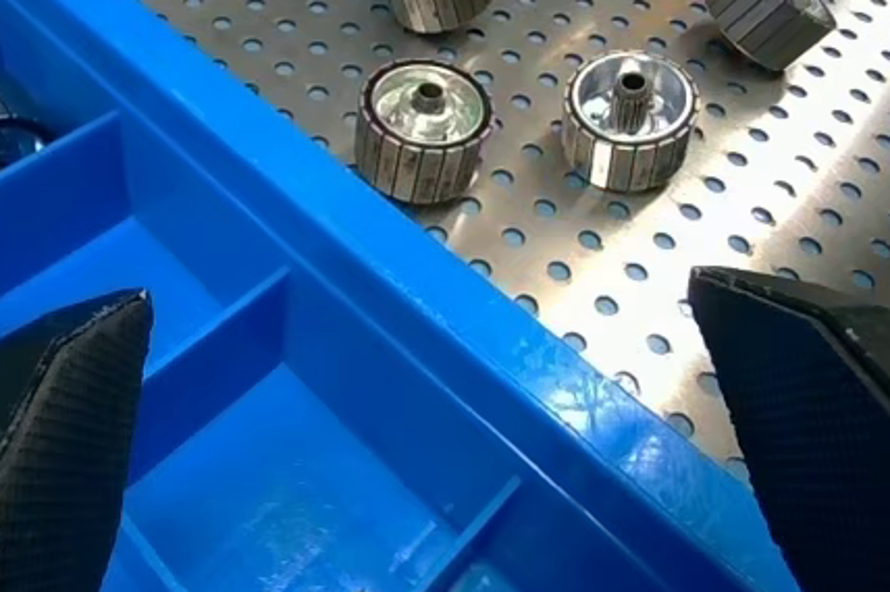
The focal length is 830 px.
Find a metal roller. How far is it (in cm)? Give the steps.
Location: (425, 115)
Opposite edges: (408, 200), (436, 63)
Size in the image = sqrt((436 - 408)^2 + (200 - 63)^2) = 140 px
Actual size: about 4.0 cm
Distance = focal length * actual size / size in the image = 830 * 4.0 / 140 = 23.7 cm
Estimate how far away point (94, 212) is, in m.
0.19
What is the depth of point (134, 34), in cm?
16.9
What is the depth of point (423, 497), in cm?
16.8
